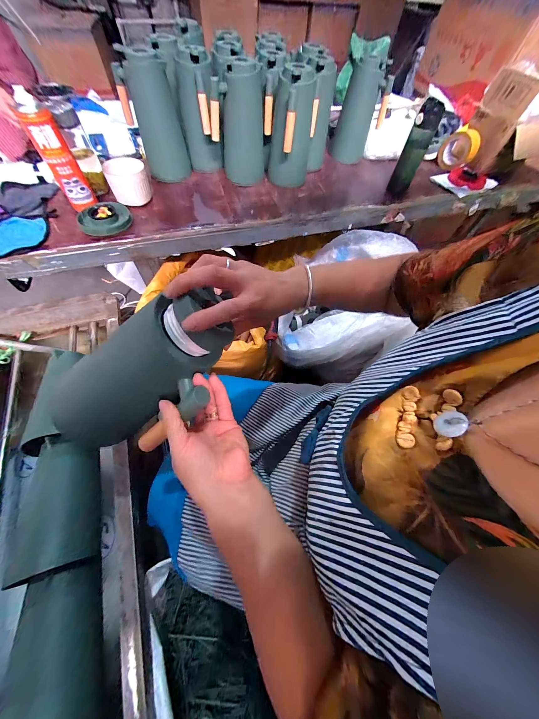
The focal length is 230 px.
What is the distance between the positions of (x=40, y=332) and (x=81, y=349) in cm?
13.8

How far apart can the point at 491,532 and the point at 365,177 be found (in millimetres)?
1100

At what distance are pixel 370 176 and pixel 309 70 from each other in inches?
14.53

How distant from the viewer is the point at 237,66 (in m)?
0.621

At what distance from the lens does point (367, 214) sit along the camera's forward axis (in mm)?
780

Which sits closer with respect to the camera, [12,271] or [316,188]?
[12,271]

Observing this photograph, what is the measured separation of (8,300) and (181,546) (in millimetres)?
1887

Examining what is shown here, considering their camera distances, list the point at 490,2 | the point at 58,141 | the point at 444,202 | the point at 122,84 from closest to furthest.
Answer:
the point at 58,141 < the point at 122,84 < the point at 444,202 < the point at 490,2

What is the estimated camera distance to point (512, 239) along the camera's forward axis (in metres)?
0.199

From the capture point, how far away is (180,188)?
768mm

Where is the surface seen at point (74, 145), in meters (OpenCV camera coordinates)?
(-0.520, -0.571, 0.623)

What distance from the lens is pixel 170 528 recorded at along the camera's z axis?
0.381m

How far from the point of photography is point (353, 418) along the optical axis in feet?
0.721

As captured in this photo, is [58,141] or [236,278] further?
[58,141]

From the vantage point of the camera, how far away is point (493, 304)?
197 mm

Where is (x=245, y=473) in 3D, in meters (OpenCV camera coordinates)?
(-0.024, 0.114, 0.233)

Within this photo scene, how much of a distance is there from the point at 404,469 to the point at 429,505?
0.032 meters

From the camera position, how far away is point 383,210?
2.567 feet

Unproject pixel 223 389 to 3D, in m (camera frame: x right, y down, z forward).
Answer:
(-0.053, 0.035, 0.271)

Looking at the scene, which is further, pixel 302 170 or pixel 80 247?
pixel 302 170

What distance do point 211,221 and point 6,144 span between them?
1.017 metres

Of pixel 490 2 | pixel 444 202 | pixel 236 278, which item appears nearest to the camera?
pixel 236 278

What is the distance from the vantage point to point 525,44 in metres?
0.950
